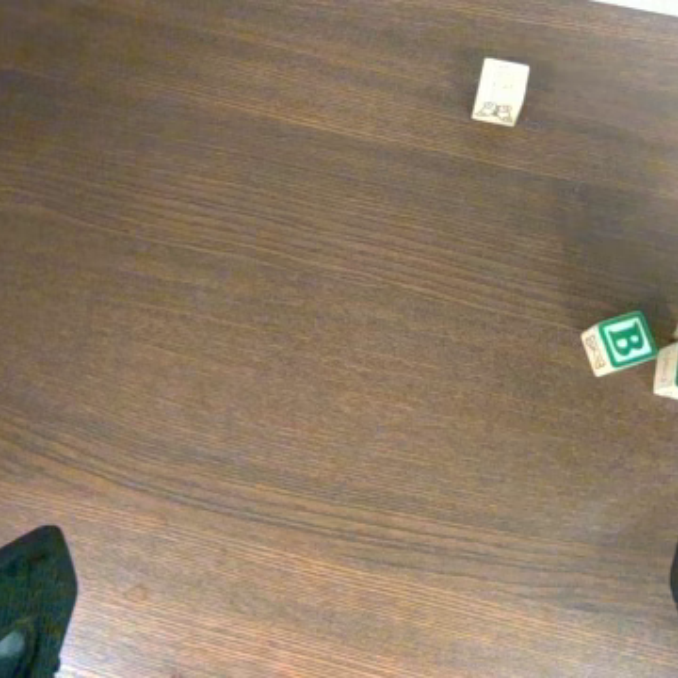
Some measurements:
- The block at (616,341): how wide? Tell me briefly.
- Maybe 39 millimeters.
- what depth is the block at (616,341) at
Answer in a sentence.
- It's about 369 millimeters away.
